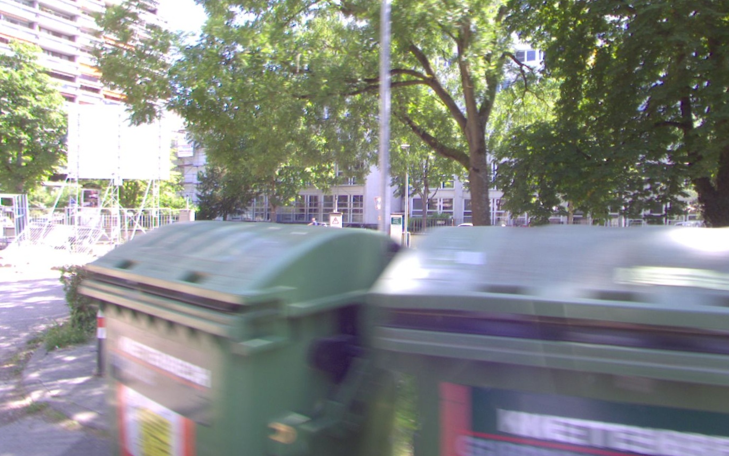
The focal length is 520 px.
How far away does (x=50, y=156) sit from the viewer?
101ft

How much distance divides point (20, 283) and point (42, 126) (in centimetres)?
2405

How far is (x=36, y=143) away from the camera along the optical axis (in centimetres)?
3064

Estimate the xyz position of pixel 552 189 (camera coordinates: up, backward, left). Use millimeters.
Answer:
(1097, -15276, -5630)

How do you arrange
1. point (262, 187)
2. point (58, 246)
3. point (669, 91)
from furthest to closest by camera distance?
point (262, 187)
point (58, 246)
point (669, 91)

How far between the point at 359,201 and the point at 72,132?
38162 millimetres

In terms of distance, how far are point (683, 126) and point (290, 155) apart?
41.2 ft

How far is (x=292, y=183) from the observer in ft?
159

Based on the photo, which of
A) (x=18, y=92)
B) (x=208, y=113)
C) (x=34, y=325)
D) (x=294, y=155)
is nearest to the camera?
(x=34, y=325)

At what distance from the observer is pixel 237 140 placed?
14.0 meters

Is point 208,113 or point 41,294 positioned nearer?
point 208,113

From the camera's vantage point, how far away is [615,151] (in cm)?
1407

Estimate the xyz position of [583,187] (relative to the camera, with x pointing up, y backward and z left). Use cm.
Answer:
(136, -1772, -759)

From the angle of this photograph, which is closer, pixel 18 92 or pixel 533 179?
pixel 533 179

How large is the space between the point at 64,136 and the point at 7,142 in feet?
9.14

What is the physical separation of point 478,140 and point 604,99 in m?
6.36

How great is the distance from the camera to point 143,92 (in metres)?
9.23

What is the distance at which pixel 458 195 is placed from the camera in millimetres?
56188

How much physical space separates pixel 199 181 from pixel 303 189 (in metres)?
13.8

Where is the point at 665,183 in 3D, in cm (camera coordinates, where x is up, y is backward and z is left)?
(115, -1363, -813)

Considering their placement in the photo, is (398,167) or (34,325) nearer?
(34,325)

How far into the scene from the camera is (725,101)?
454 inches

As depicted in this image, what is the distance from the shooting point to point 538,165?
49.3 feet
